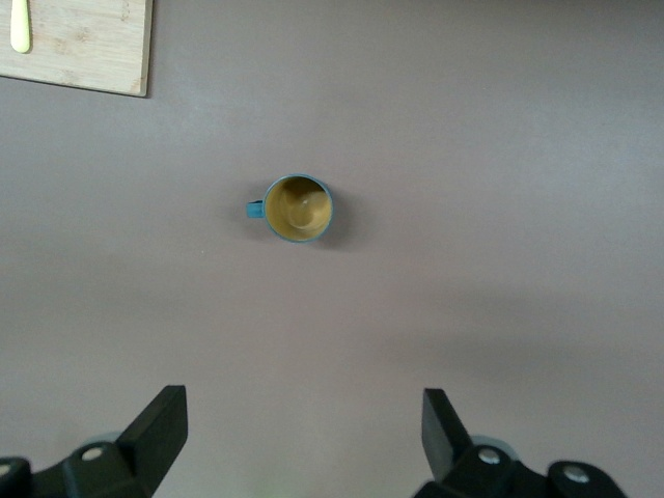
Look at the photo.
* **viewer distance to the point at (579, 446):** 61.5 cm
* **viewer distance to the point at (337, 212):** 56.7 cm
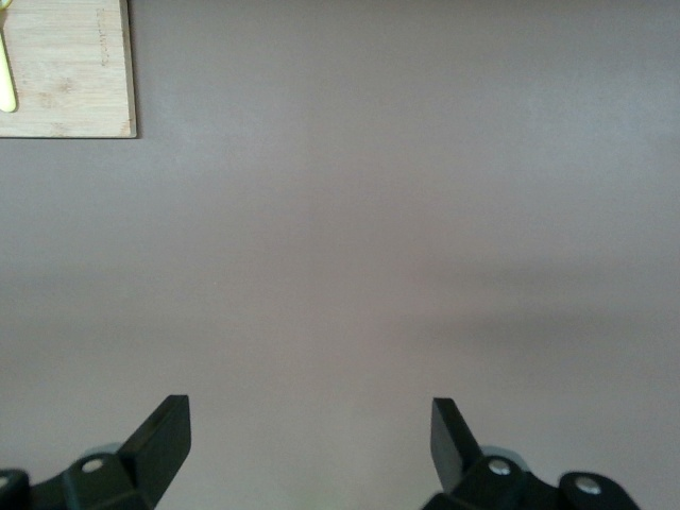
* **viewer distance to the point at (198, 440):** 64.2 cm
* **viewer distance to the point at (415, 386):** 61.5 cm
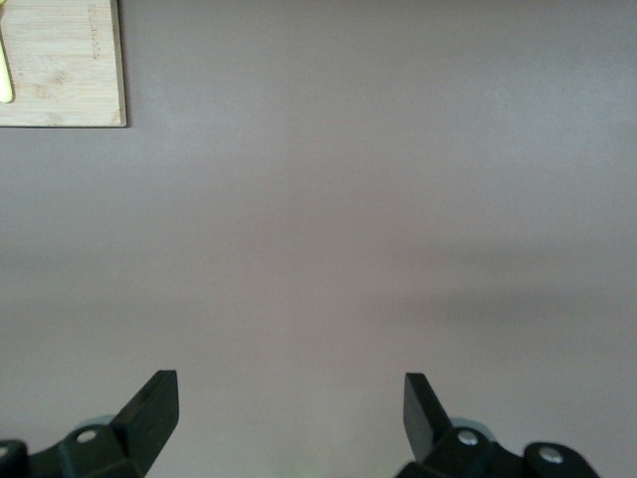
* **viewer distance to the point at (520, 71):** 52.9 cm
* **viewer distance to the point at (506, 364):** 61.2 cm
